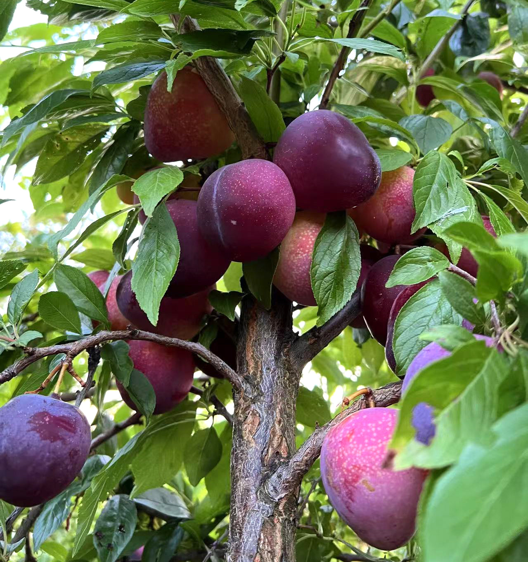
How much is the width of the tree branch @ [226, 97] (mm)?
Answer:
12 millimetres
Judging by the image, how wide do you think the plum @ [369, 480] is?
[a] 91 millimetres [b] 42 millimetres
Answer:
b
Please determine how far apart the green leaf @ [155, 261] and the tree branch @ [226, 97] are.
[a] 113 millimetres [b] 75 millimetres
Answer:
a
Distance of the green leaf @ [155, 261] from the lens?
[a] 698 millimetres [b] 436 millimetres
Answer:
b
